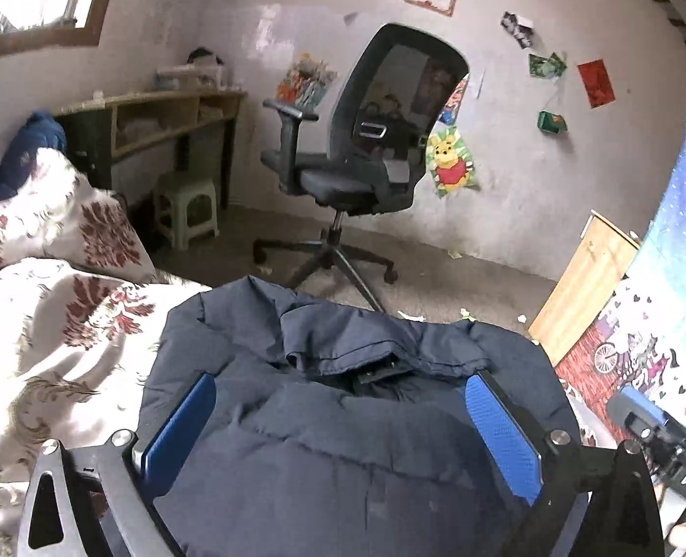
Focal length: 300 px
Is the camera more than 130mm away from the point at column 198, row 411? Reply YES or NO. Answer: NO
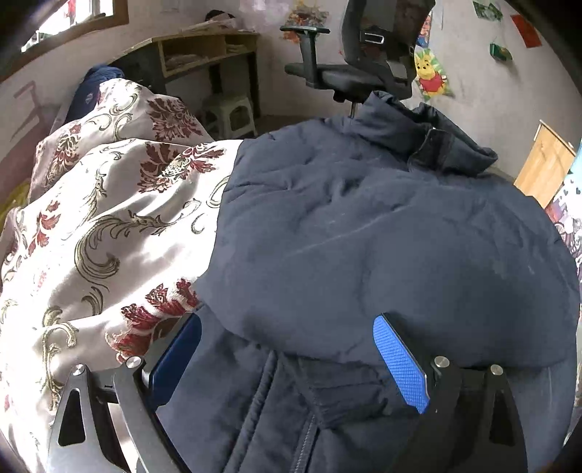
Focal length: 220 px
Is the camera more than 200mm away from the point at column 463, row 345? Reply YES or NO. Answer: NO
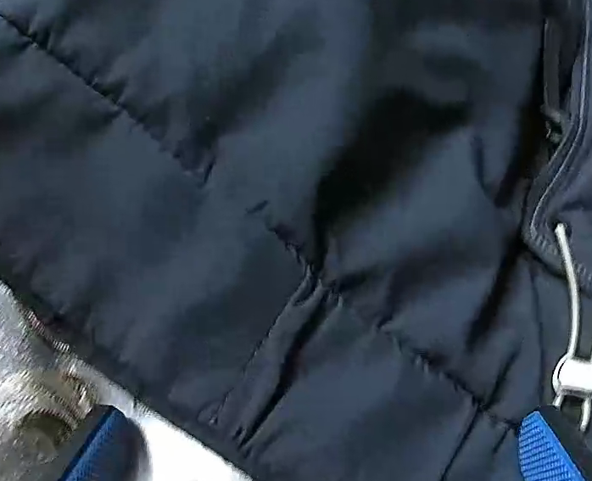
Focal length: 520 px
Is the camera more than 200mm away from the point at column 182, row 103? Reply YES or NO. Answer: NO
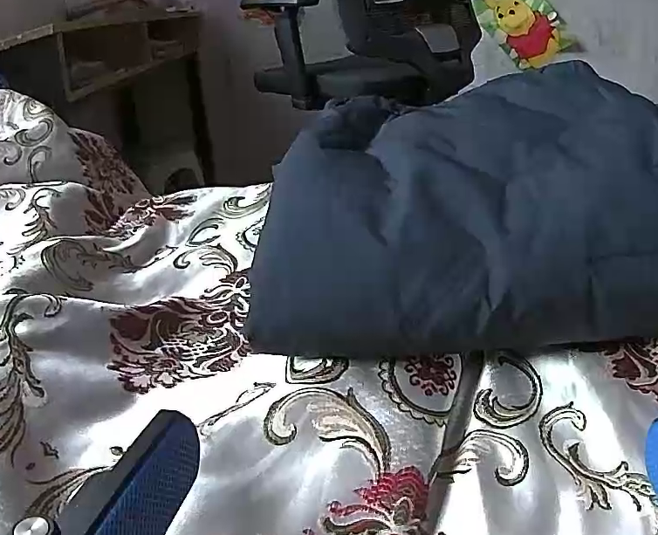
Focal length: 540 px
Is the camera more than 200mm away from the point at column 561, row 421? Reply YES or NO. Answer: YES
